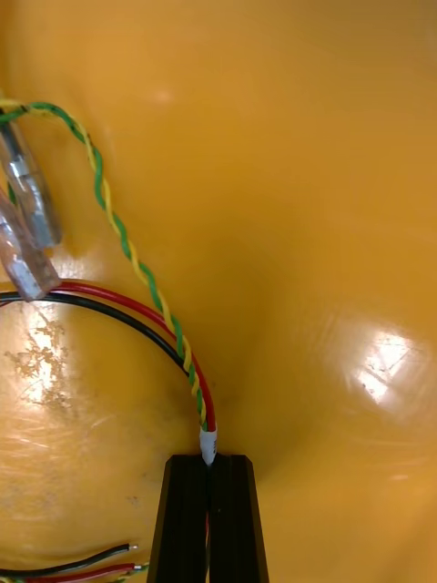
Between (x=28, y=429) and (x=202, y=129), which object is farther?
(x=28, y=429)

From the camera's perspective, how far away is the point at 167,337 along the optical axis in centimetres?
8.3

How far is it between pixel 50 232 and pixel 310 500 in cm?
10.3

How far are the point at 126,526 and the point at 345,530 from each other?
6.9 cm

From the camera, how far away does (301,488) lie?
0.104 metres

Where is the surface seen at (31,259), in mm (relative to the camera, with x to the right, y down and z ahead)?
(-33, -6, 66)

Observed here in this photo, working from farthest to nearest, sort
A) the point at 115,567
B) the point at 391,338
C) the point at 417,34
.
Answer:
the point at 115,567, the point at 391,338, the point at 417,34

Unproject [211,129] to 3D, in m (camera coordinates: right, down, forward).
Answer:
(0.000, -0.030, 0.066)

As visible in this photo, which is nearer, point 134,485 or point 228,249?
point 228,249

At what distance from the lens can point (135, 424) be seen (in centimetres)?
9.2

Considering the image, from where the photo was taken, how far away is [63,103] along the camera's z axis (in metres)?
0.063

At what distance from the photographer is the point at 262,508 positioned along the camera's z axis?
107mm

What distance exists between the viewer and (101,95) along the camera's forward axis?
0.207ft

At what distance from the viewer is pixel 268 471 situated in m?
0.101

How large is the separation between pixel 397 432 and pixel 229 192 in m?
0.079

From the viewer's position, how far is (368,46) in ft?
0.203

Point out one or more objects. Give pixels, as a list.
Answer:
- cable (147, 278)

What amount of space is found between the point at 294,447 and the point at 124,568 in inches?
2.76
